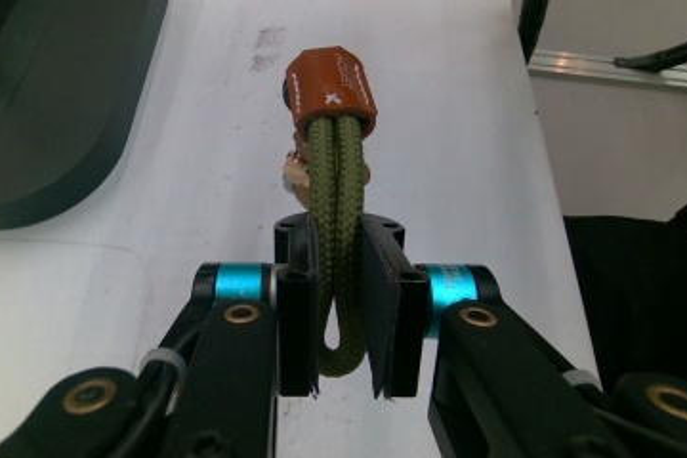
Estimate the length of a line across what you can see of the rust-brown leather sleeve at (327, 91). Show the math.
True size: about 2.2 cm
Edges: (285, 91), (371, 91)
Size in pixels = 371 - 285 = 86 px
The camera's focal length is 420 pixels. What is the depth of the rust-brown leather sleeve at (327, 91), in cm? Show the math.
Depth = focal length * true size / size in pixels = 420 * 2.2 / 86 = 10.7 cm
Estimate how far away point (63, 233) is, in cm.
26.9
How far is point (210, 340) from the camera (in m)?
0.059
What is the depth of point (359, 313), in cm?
9.2
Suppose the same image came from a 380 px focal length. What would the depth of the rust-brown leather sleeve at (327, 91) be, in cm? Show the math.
Depth = focal length * true size / size in pixels = 380 * 2.2 / 86 = 9.7 cm
